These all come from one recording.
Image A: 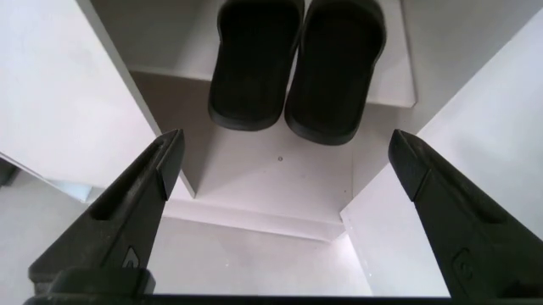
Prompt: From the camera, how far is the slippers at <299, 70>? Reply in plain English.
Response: From the look of it, the slippers at <299, 70> are 27.4 cm from the camera.

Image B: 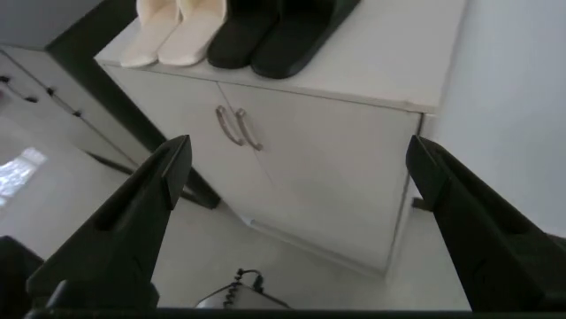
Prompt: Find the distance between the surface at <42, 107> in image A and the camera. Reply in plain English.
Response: The distance from the camera to the surface at <42, 107> in image A is 22.3 cm.

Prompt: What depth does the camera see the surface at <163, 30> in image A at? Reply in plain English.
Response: The distance from the camera to the surface at <163, 30> in image A is 30.9 cm.

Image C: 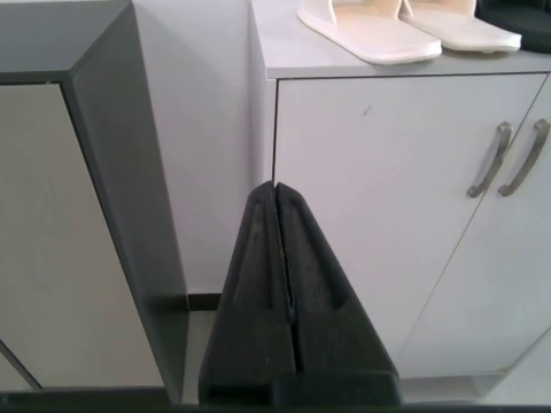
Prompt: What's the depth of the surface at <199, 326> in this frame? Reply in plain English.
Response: From where the picture was taken, the surface at <199, 326> is about 97.8 cm away.

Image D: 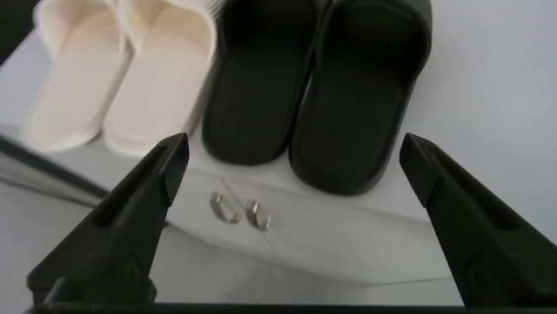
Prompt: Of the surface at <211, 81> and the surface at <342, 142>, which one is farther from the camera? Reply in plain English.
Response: Between the surface at <342, 142> and the surface at <211, 81>, the object deeper in the scene is the surface at <211, 81>.

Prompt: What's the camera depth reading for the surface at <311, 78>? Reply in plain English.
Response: In this image, the depth of the surface at <311, 78> is roughly 27.0 cm.

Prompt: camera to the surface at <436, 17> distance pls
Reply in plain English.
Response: The z-distance from the camera to the surface at <436, 17> is 30.4 cm.

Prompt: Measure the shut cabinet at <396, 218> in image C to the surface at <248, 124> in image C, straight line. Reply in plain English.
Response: The direct distance between the shut cabinet at <396, 218> in image C and the surface at <248, 124> in image C works out to 31.9 cm.

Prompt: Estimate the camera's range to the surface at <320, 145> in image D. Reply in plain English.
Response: In camera coordinates, the surface at <320, 145> in image D has a depth of 24.8 cm.

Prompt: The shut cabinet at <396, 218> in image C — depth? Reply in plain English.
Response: The range from the camera to the shut cabinet at <396, 218> in image C is 48.7 cm.

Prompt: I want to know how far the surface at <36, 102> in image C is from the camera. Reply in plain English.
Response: From the lens, the surface at <36, 102> in image C is about 34.6 cm away.

